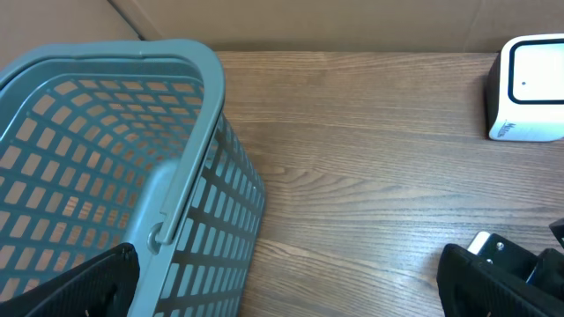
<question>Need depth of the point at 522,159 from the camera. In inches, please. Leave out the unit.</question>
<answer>15.8</answer>
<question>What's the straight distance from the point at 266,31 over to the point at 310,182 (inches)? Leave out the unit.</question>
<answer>13.1</answer>
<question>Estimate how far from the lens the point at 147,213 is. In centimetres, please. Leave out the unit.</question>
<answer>50.2</answer>
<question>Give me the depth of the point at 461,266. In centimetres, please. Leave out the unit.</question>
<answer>7.9</answer>
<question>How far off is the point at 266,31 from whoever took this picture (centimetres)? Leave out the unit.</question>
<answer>58.6</answer>
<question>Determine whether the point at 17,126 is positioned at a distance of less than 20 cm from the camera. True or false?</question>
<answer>False.</answer>
